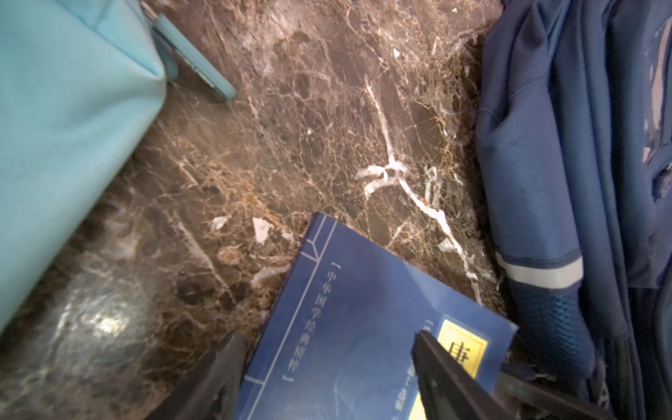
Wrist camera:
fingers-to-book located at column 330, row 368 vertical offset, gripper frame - Down by 16 mm.
